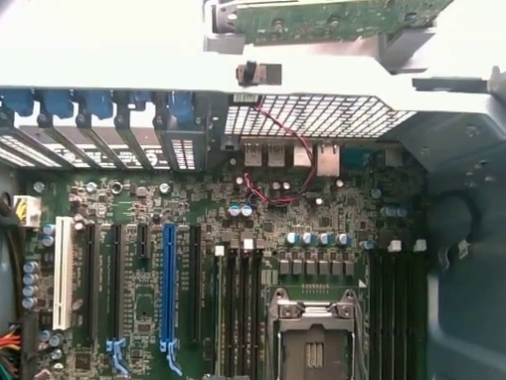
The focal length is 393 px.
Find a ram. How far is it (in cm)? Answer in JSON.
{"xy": [335, 16], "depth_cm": 28.0}
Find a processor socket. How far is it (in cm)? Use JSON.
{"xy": [309, 352], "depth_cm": 31.3}
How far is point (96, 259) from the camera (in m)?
0.31
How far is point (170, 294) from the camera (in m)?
0.30
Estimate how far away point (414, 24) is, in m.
0.29
